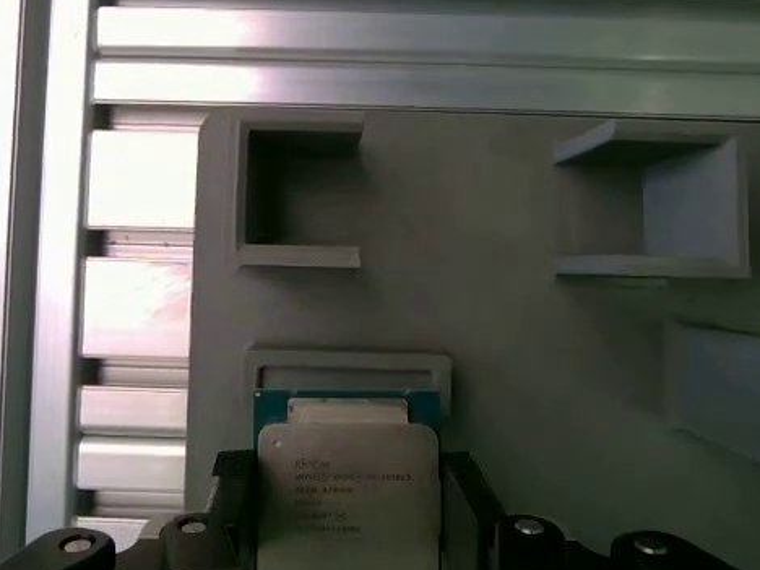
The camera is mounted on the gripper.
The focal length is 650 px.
Operator: Planning a pinch grasp on the grey holder @ (652, 197): how wide is it? Roughly is fine. Tell me briefly.
Robot: The real width of the grey holder @ (652, 197) is roughly 0.05 m.
Operator: What's the depth of the grey holder @ (652, 197) in this frame? Roughly is fine. Tell me briefly.
Robot: The distance from the camera to the grey holder @ (652, 197) is 0.19 m.
